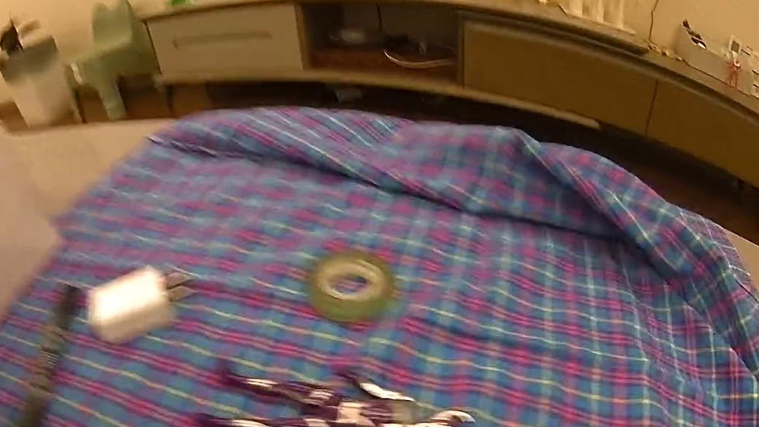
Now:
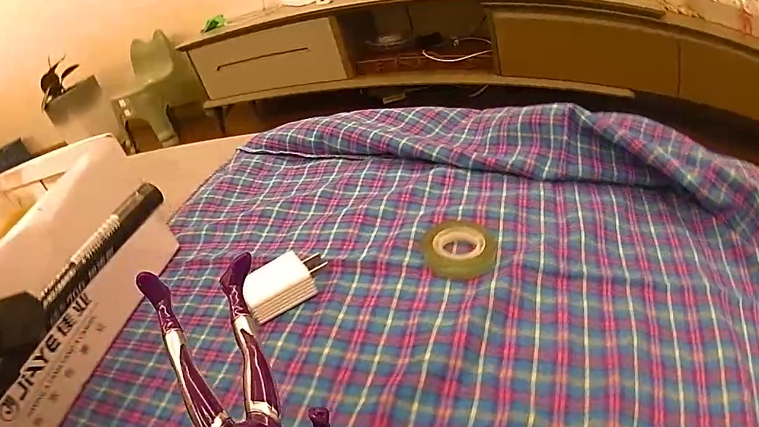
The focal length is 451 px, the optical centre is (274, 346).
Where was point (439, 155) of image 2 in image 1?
[357, 170]
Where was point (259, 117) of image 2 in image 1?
[211, 98]
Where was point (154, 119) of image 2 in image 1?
[104, 88]
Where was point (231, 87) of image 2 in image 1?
[185, 65]
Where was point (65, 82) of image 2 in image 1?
[23, 41]
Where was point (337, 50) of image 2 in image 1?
[298, 40]
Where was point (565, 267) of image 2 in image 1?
[473, 323]
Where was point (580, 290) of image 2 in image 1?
[486, 354]
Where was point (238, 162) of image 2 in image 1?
[142, 152]
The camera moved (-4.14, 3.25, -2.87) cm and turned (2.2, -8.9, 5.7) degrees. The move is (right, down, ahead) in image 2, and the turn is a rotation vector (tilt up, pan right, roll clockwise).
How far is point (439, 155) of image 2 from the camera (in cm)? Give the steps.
In image 1: (357, 170)
Lens distortion: too large to triangulate
Depth ≈ 33.2 cm
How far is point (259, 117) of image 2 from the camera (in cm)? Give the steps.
In image 1: (211, 98)
Lens distortion: too large to triangulate
Depth ≈ 176.8 cm
